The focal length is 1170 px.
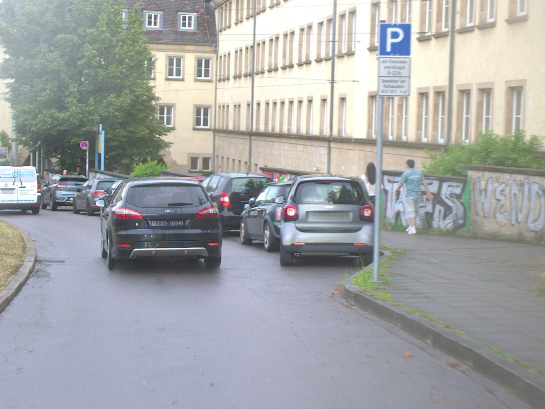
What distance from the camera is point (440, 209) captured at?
2774 cm

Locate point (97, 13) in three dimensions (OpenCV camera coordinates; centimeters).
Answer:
(-995, -1078, 6613)

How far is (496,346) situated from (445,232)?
56.3ft

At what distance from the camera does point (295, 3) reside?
221 ft

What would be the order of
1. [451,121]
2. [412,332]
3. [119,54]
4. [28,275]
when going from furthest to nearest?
1. [119,54]
2. [451,121]
3. [28,275]
4. [412,332]

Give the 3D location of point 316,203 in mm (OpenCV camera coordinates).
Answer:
(731, -17, 19371)

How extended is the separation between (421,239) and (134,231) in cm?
827

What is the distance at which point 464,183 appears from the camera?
87.4ft

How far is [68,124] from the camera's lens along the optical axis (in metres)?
64.4

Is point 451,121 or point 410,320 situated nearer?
point 410,320

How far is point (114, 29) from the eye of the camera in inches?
2574

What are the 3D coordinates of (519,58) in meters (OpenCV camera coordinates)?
(7.35, -4.32, 34.74)

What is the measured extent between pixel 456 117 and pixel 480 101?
130 cm

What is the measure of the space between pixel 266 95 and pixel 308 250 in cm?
5739

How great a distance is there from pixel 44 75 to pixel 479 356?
2357 inches

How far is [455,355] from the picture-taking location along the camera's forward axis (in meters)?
9.55

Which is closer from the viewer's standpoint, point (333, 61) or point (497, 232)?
point (497, 232)

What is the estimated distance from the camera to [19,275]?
16.2 metres

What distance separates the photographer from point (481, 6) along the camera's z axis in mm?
38742

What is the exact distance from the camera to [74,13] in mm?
69358

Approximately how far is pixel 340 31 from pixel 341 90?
124 inches

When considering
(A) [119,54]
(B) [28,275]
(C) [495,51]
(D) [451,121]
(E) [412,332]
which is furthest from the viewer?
(A) [119,54]

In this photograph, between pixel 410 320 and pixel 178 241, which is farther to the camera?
pixel 178 241
